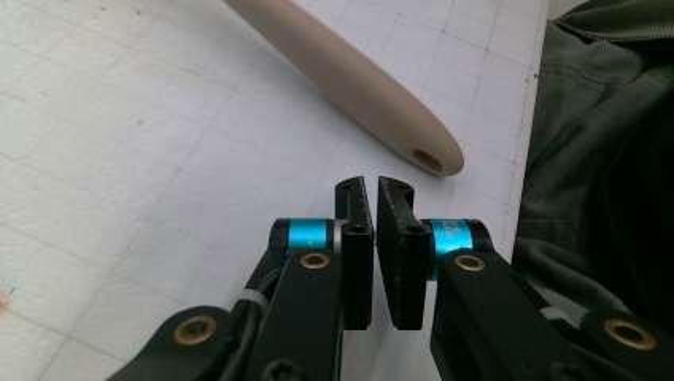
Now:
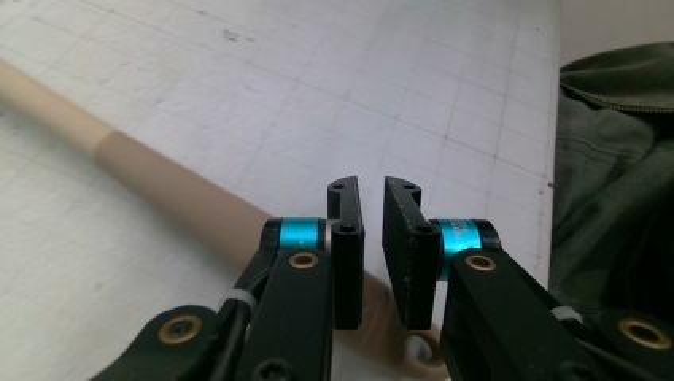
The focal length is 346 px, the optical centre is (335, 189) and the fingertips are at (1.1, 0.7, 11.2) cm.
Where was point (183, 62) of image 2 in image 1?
out of view
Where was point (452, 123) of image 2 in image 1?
[449, 20]
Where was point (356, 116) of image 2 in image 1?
[362, 10]
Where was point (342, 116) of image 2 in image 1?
[350, 9]
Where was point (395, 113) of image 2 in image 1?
[397, 10]
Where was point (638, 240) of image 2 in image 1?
[617, 151]
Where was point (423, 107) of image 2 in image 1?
[423, 6]
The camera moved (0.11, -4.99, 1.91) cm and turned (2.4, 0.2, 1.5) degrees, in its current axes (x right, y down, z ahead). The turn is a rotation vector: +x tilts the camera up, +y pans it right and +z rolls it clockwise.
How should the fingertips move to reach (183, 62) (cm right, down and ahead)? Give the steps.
In image 1: out of view, so can't triangulate
Depth ≈ 15.6 cm
Right of the camera = (x − centre x) × depth ÷ focal length = (183 − 335) × 15.6 ÷ 346 = -6.9 cm
Down from the camera = (y − centre y) × depth ÷ focal length = (62 − 189) × 15.6 ÷ 346 = -5.7 cm
Offset = (right, down, depth) − fingertips = (-6.9, -5.7, 15.6) − (1.1, 0.7, 11.2) = (-8.0, -6.4, 4.4) cm
Would the fingertips close on that exact spot? no
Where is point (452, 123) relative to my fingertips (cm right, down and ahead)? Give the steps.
In image 1: (449, 20)
Lens distortion: small
Corrected for the turn = (449, 20) rotated by (-2.4, -0.2, -1.5) degrees = (441, 35)
Parallax in y = 35 − 123 = -88 px
Pixels from centre = 35 − 189 = -154 px
Depth = (focal length × move down − pixels from centre × move ahead) ÷ parallax = (346 × (-4.99) − (-154) × 1.91) ÷ (-88) = (-1726.54 − (-294.14)) ÷ (-88) = -1432.4 ÷ (-88) = 16.3 cm
Right of the camera = (x − centre x) × depth ÷ focal length = (452 − 335) × 16.3 ÷ 346 = 5.5 cm
Down from the camera = (y − centre y) × depth ÷ focal length = (123 − 189) × 16.3 ÷ 346 = -3.1 cm
Offset = (right, down, depth) − fingertips = (5.5, -3.1, 16.3) − (1.1, 0.7, 11.2) = (4.4, -3.8, 5.1) cm
Would the fingertips close on that exact spot? no
